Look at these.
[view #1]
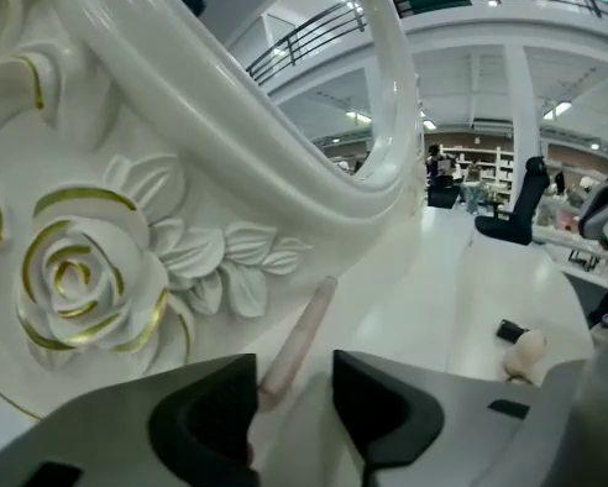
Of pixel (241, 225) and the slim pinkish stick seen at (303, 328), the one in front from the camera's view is pixel (241, 225).
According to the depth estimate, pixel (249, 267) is 4.5 inches from the camera.
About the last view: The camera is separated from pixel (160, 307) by 2.7 inches.
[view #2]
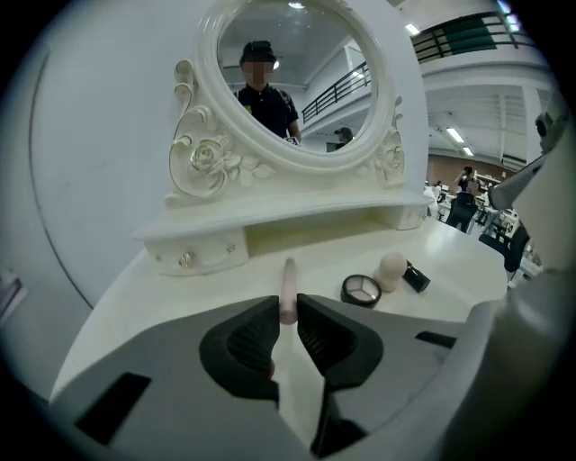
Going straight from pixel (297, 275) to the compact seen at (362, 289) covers 3.7 inches.
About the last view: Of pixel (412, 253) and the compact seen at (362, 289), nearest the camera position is the compact seen at (362, 289).
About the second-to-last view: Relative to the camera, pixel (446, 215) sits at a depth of 15.6 inches.
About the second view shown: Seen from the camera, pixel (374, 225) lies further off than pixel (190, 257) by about 6.7 inches.
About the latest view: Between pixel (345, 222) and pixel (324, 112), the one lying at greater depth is pixel (324, 112).
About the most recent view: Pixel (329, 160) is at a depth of 11.4 inches.
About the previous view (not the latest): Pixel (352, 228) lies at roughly 7.2 inches from the camera.
